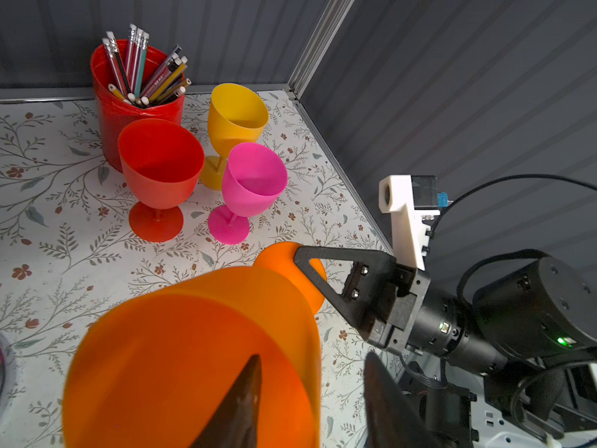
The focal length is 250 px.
Query: does pixel (413, 331) sit further than 100 mm away from the lens
Write 1 for yes and 0 for no.
Result: 1
Query: does pixel (383, 371) sit further than 120 mm away from the lens
Write 1 for yes and 0 for no.
Result: 0
Query: does pixel (590, 289) sit further than 300 mm away from the lens
Write 1 for yes and 0 for no.
Result: 0
Query: does pixel (473, 36) sit further than 200 mm away from the lens
Write 1 for yes and 0 for no.
Result: 1
Query: does pixel (118, 282) sit further than 300 mm away from the lens
Write 1 for yes and 0 for no.
Result: 1
